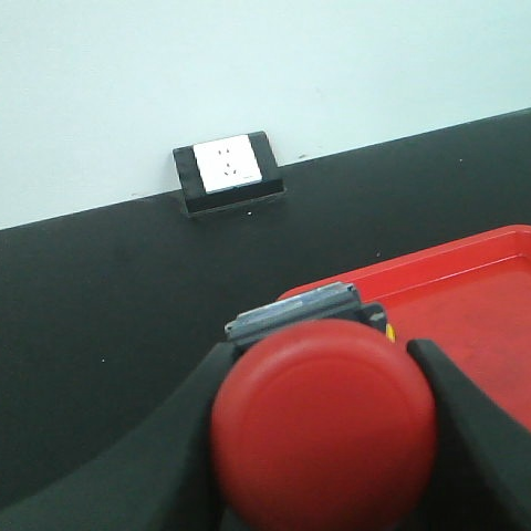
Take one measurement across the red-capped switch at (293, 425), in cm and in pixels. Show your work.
Physical span ~ 3.8 cm
Endpoints: (211, 425), (435, 425)
Apparent span = 435 - 211 = 224 px
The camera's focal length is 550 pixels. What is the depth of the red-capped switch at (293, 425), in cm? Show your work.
Distance = focal length * physical span / apparent span = 550 * 3.8 / 224 = 9.3 cm
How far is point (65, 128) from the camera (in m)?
0.779
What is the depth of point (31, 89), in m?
0.740
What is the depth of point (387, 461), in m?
0.091
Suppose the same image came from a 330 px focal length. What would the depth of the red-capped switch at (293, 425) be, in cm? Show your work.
Distance = focal length * physical span / apparent span = 330 * 3.8 / 224 = 5.6 cm
